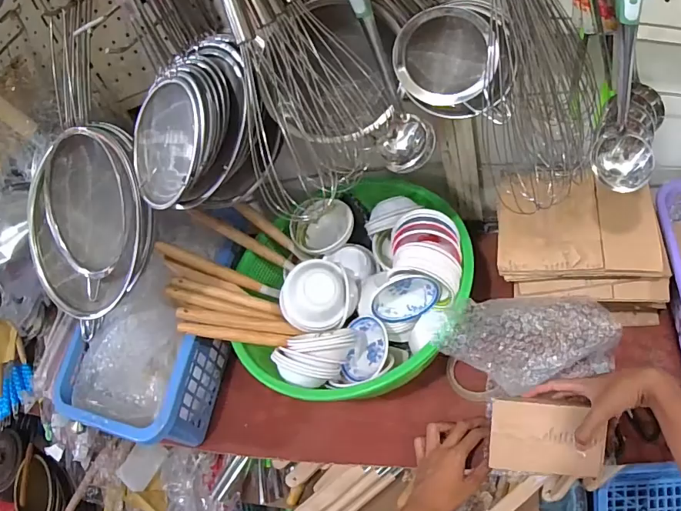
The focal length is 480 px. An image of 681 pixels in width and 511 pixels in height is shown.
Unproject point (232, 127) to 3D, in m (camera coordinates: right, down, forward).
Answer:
(-0.113, -0.127, 0.454)

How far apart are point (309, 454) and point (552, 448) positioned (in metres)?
0.340

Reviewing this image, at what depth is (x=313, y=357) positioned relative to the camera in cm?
56.9

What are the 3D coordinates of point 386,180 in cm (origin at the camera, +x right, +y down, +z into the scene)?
(6.6, -11.1, 70.2)

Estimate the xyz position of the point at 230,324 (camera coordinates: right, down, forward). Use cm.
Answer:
(-14.9, 8.5, 61.6)

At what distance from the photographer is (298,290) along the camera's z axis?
1.946 feet

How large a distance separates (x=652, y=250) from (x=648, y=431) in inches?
9.66

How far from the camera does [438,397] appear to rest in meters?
0.625

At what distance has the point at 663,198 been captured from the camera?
0.542m

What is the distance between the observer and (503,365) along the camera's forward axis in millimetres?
496

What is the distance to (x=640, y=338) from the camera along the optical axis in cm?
57.7

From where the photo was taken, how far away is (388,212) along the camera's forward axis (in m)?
0.637

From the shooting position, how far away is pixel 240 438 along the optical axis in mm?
685

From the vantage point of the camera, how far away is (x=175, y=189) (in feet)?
1.472

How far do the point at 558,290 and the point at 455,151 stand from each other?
0.817 feet
